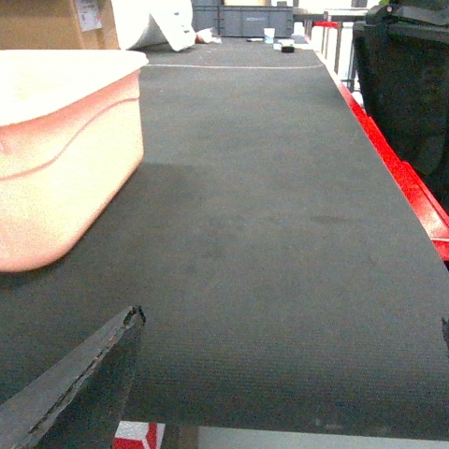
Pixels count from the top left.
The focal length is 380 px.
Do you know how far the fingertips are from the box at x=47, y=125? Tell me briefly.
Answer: Distance from the claw tips to the box at x=47, y=125 is estimated at 0.260 m.
